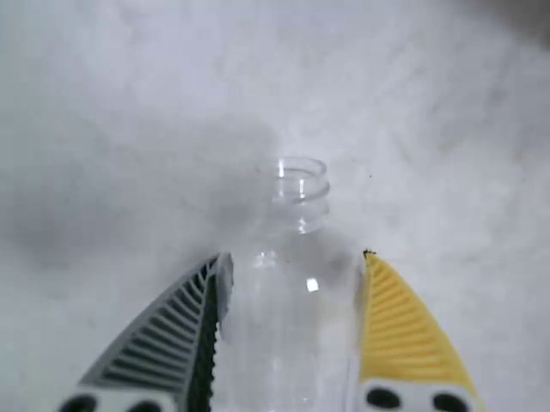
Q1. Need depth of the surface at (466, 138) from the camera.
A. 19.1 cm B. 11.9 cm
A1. B.

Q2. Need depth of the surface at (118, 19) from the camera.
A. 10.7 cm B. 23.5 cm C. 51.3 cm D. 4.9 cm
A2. A.

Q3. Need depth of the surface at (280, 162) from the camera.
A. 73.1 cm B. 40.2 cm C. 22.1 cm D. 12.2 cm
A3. D.

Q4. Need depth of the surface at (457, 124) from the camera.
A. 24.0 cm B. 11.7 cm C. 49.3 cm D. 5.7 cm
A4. B.

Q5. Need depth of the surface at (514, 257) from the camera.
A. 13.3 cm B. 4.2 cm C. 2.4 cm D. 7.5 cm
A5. A.

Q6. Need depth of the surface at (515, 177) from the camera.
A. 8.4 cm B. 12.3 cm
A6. B.

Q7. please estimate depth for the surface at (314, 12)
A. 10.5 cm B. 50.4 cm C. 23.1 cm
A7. A.

